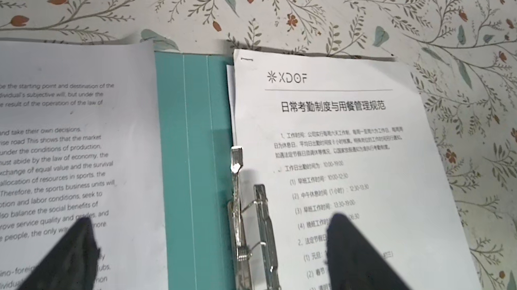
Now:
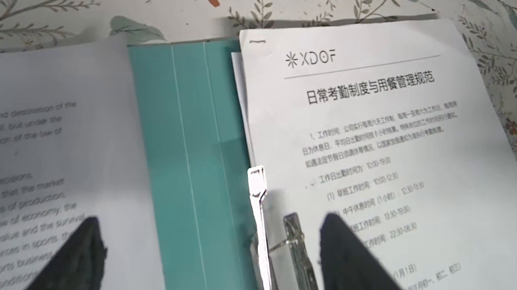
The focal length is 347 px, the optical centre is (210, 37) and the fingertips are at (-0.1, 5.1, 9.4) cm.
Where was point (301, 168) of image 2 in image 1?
[272, 157]
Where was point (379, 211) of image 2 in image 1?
[330, 200]
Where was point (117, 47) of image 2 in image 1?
[146, 51]
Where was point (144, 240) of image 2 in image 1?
[153, 186]
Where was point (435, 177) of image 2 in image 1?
[379, 183]
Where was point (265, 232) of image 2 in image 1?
[239, 198]
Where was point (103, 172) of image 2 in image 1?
[128, 136]
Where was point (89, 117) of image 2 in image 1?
[122, 96]
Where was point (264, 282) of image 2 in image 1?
[236, 233]
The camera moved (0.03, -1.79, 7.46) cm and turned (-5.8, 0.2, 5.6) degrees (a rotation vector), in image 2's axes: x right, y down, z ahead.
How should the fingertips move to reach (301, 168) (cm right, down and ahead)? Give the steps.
In image 1: (272, 157)
Lens distortion: small
With the camera's turn undone = (272, 157) rotated by (5.8, -0.2, -5.6) degrees = (278, 113)
Shift in y = 113 - 168 = -55 px
Pixels from centre = 113 - 37 = 76 px
Depth = (focal length × move down - pixels from centre × move ahead) / shift = (347 × (-1.79) - 76 × 7.46) / (-55) = (-621.13 - 566.96) / (-55) = -1188.09 / (-55) = 21.6 cm
Right of the camera ≈ 5.7 cm
Down from the camera ≈ 7.6 cm
From the fingertips = (right, down, depth) - fingertips = (5.7, 7.6, 21.6) - (-0.1, 5.1, 9.4) = (5.8, 2.5, 12.2) cm
Between the fingers? no
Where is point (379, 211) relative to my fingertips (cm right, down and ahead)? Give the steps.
In image 1: (330, 200)
Lens distortion: small
With the camera's turn undone = (330, 200) rotated by (5.8, -0.2, -5.6) degrees = (337, 147)
Shift in y = 147 - 211 = -64 px
Pixels from centre = 147 - 37 = 110 px
Depth = (focal length × move down - pixels from centre × move ahead) / shift = (347 × (-1.79) - 110 × 7.46) / (-64) = (-621.13 - 820.6) / (-64) = -1441.73 / (-64) = 22.5 cm
Right of the camera ≈ 11.0 cm
Down from the camera ≈ 10.6 cm
From the fingertips = (right, down, depth) - fingertips = (11.0, 10.6, 22.5) - (-0.1, 5.1, 9.4) = (11.1, 5.5, 13.1) cm
Between the fingers? no
